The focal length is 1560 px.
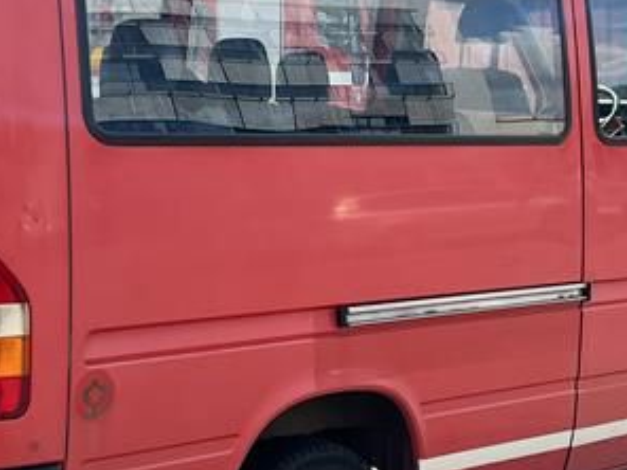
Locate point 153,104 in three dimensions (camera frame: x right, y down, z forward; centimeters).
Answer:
(-42, -34, 410)

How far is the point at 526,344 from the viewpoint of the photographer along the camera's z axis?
5160mm

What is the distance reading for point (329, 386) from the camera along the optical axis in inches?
178

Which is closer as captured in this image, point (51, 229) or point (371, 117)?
point (51, 229)

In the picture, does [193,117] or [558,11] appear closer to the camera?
[193,117]

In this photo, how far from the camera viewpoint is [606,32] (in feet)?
18.0

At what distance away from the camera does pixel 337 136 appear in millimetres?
4558

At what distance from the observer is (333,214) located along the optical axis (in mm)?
4513

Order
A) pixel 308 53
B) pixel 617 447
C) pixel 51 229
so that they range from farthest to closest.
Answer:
pixel 617 447
pixel 308 53
pixel 51 229

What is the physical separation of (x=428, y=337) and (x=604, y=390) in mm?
972

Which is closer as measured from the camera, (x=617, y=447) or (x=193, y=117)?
(x=193, y=117)

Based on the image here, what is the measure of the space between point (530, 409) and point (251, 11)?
171 centimetres

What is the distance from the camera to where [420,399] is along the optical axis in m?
4.82

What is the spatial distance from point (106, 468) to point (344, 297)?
920 millimetres

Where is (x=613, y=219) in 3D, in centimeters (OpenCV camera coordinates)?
(104, -6, 542)

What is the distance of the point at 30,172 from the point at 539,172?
198cm

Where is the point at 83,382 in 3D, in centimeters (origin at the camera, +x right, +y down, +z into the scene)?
(-57, 37, 391)

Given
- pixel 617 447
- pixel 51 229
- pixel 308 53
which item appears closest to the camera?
pixel 51 229

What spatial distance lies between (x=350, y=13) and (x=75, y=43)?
108cm

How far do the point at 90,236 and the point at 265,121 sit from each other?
0.72 m

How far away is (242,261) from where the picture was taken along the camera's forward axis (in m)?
4.26

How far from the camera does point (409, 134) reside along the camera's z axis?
478 cm

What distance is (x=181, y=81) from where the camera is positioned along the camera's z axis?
420 centimetres
